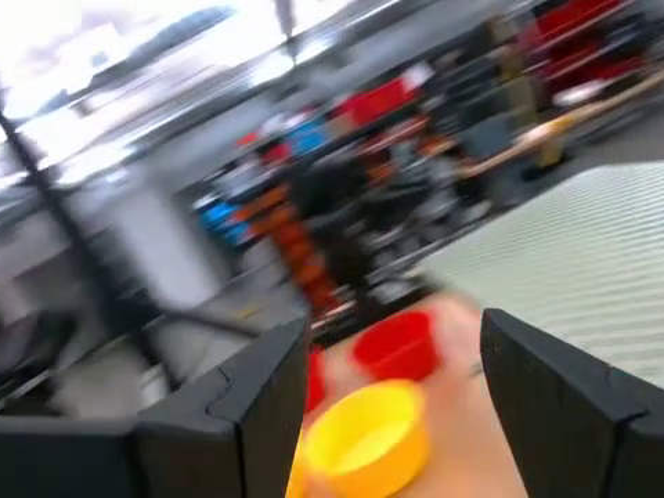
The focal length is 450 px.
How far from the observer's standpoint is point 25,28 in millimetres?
3714

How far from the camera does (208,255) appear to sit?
4.21m

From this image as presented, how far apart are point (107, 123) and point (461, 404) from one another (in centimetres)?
434.0

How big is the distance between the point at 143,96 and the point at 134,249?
1371 mm

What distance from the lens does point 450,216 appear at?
107.34 inches

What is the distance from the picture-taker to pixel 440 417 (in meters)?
0.44

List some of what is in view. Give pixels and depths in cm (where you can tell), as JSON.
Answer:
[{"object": "red bowl", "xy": [396, 347]}, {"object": "yellow bowl", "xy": [368, 429], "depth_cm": 44.5}]

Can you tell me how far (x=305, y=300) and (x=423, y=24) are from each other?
2.85m

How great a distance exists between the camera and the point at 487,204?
2.77 metres

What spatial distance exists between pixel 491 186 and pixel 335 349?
7.694ft

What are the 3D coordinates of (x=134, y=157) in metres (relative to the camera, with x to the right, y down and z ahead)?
(-1.758, -0.821, 4.076)

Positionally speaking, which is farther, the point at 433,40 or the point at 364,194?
the point at 433,40

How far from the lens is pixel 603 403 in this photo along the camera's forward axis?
0.06 meters

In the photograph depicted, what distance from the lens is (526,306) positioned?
10.98 inches

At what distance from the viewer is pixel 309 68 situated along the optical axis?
409.1 centimetres

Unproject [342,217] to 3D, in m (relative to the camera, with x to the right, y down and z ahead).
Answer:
(0.015, -0.043, 0.627)

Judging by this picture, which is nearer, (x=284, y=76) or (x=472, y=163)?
(x=472, y=163)

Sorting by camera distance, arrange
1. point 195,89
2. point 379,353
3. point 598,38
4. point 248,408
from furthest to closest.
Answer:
point 195,89 → point 598,38 → point 379,353 → point 248,408
